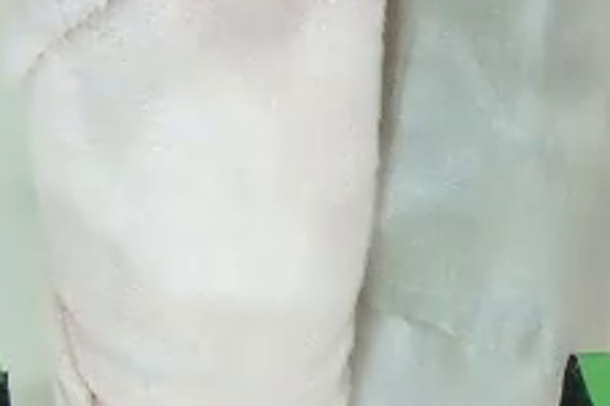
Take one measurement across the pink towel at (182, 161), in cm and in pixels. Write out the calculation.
True size ≈ 6.8 cm
Edge pixels: (36, 176), (381, 142)
Size in pixels = √((381 - 36)² + (176 - 142)²) = 347 px
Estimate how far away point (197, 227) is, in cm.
17.7
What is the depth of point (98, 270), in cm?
18.3
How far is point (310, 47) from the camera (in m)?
0.168
